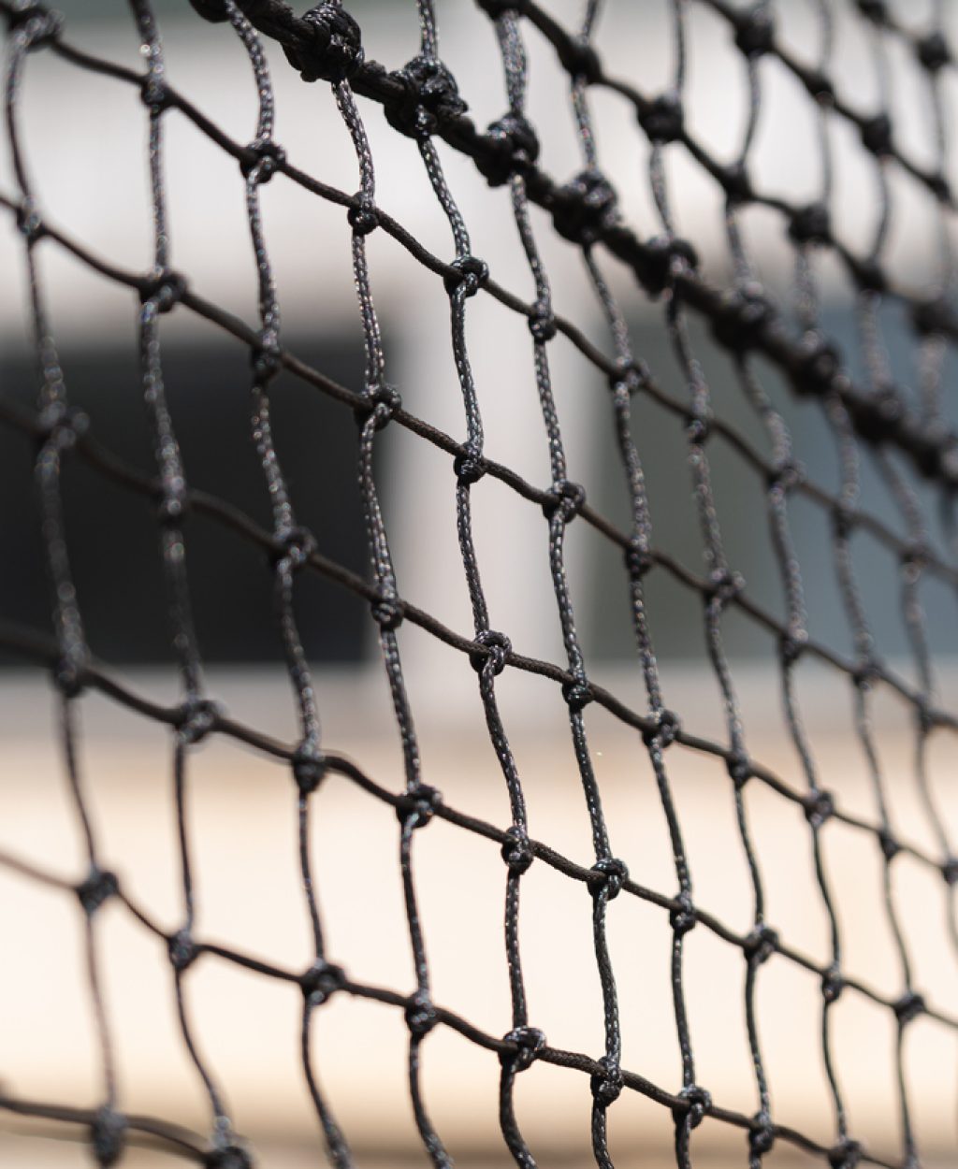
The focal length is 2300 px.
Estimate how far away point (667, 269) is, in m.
0.492
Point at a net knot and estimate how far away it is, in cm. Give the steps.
Location: (424, 98)
Edge pixels: (406, 135), (441, 62)
Span in the image = √((441 - 406)² + (135 - 62)²) = 81 px
True span ≈ 1.5 cm
Distance = focal length × true span / span in the image = 2300 × 1.5 / 81 = 42.6 cm
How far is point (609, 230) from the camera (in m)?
0.477
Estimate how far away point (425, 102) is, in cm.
42.9
